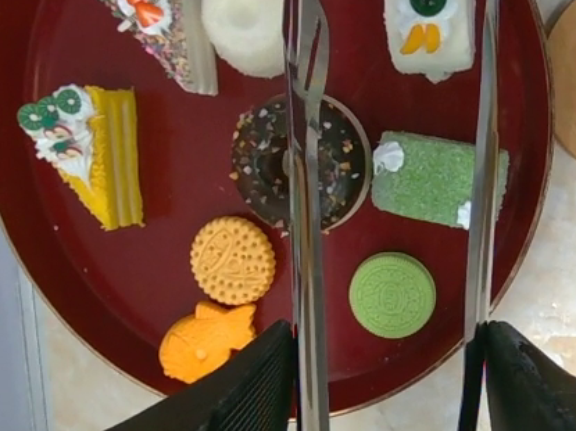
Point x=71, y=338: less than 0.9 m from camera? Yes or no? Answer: yes
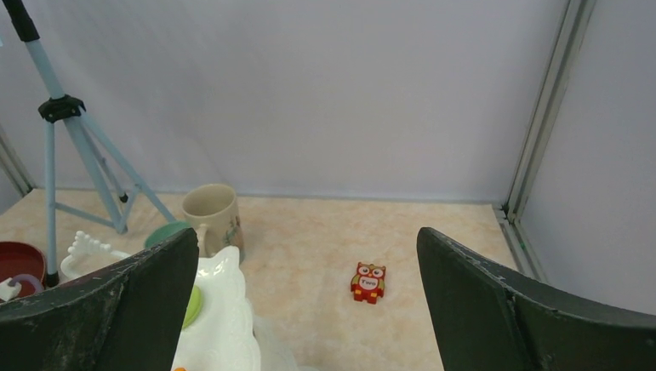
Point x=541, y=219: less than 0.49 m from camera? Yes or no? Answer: no
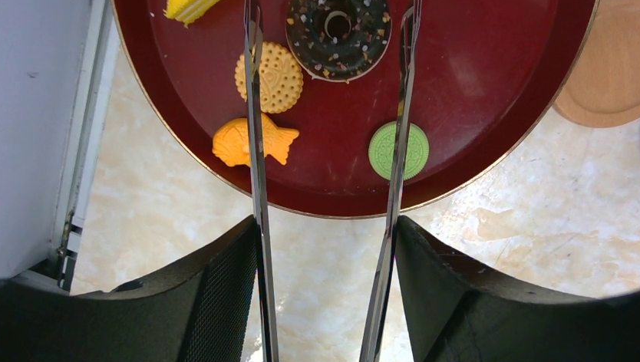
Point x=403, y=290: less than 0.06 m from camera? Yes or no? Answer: no
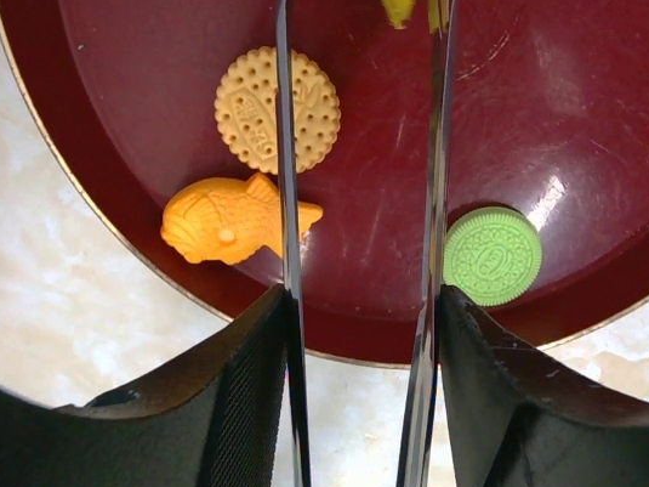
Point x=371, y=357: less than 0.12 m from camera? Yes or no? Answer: no
